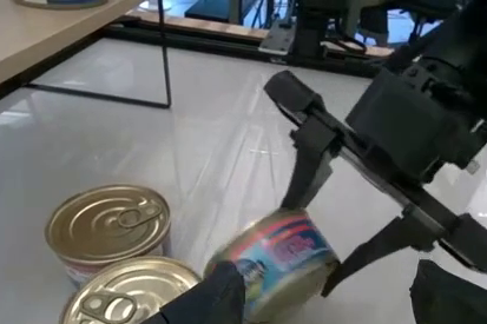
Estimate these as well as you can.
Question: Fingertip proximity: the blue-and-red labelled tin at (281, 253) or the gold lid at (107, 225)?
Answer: blue-and-red labelled tin

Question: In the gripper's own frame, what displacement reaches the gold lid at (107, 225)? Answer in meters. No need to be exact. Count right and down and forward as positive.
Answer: [-0.15, 0.05, 0.17]

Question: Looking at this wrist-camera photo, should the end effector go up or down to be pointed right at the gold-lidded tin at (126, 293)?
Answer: down

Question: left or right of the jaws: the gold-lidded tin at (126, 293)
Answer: left

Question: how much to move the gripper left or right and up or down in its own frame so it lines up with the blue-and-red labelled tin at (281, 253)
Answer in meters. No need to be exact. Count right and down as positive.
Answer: [-0.02, 0.05]

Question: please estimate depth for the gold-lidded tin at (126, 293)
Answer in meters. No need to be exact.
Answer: 0.24

